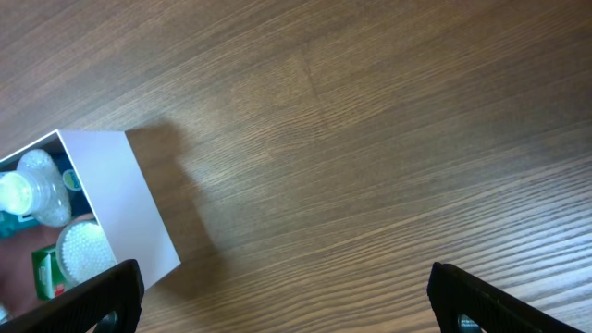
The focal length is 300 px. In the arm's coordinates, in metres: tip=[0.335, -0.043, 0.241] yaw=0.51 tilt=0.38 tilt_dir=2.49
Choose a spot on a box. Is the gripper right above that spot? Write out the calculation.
Box: pixel (99, 152)
Where the gripper would land: (328, 177)
Gap right in the image ≈ -0.259 m
Gap up in the image ≈ 0.029 m
Image right, in the arm's axes = (cos(yaw), sin(yaw)) = (cos(0.51), sin(0.51)) = (0.873, 0.488)
Image up, in the arm's axes = (-sin(yaw), cos(yaw)) = (-0.488, 0.873)
Move = gap right × image right + gap up × image up = -0.259 × (0.873, 0.488) + 0.029 × (-0.488, 0.873) = (-0.240, -0.101) m
New position = tip + move = (0.335, -0.043) + (-0.240, -0.101) = (0.095, -0.144) m
Distance to move = √((-0.240)² + (-0.101)²) = 0.260 m
Lined up (within 0.02 m)? 0.260 ≥ 0.02, so no
